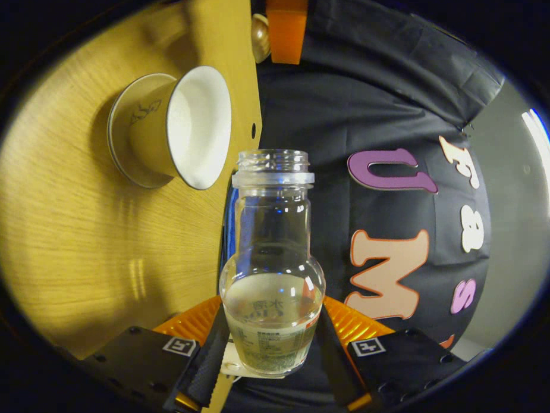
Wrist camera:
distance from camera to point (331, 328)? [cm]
8.6 cm.
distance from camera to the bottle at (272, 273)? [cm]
9.1 cm.
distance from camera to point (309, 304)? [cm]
9.0 cm.
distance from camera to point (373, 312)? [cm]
49.3 cm.
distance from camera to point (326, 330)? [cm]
8.8 cm.
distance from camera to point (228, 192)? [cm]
40.3 cm.
